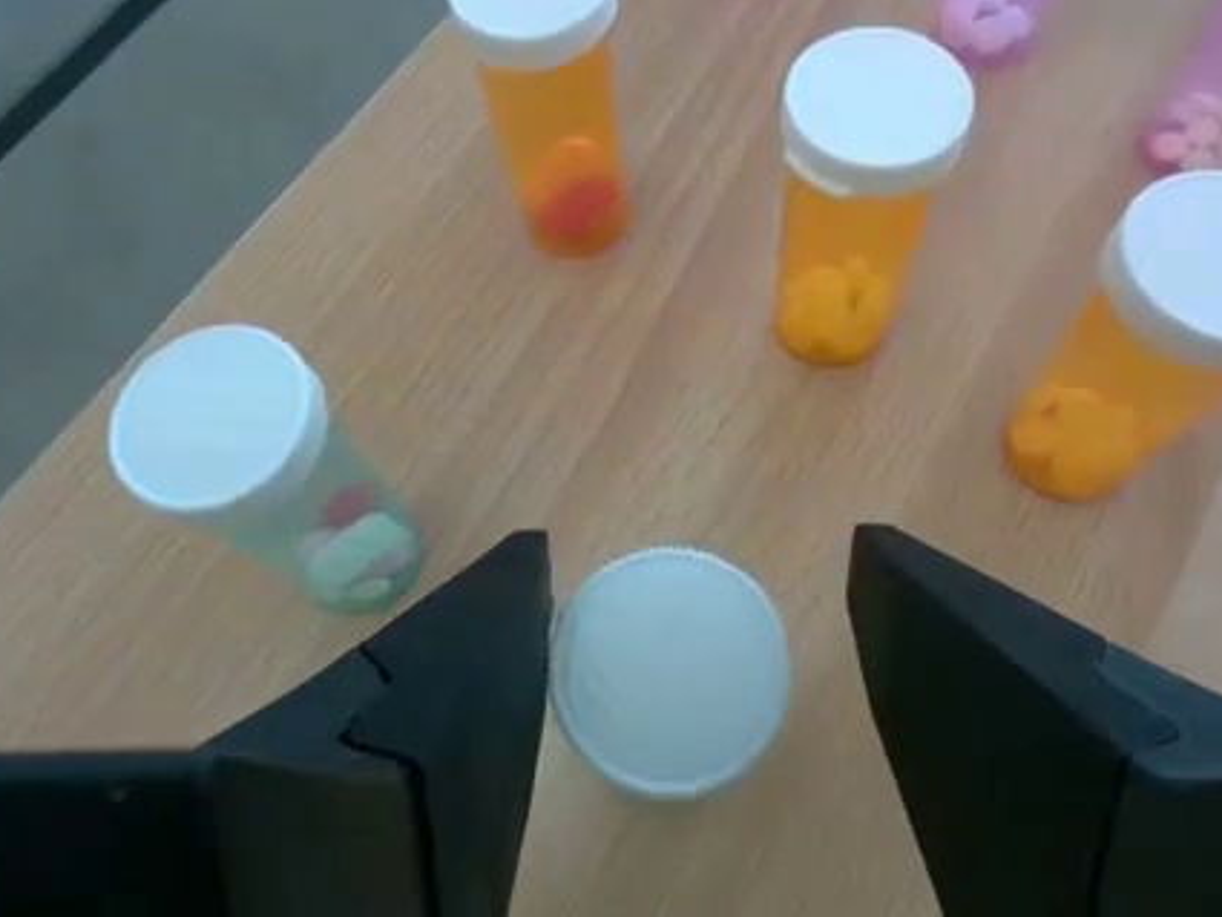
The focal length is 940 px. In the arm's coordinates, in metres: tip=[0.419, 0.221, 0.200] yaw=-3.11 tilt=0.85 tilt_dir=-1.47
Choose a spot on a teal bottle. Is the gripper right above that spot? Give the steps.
Teal bottle: at (668, 676)
Where the gripper would land: (699, 570)
Error right in the image ≈ -0.003 m
Error up in the image ≈ -0.014 m
Image right, in the arm's axes = (cos(yaw), sin(yaw)) = (cos(-3.11), sin(-3.11)) = (-1.000, -0.032)
Image up, in the arm's axes = (-sin(yaw), cos(yaw)) = (0.032, -1.000)
Move = error right × image right + error up × image up = -0.003 × (-1.000, -0.032) + (-0.014) × (0.032, -1.000) = (0.003, 0.014) m
Target = tip + move = (0.419, 0.221) + (0.003, 0.014) = (0.422, 0.235) m
Length of the move = √(0.003² + 0.014²) = 0.014 m
Lined up (within 0.02 m)? 0.014 < 0.02, so yes
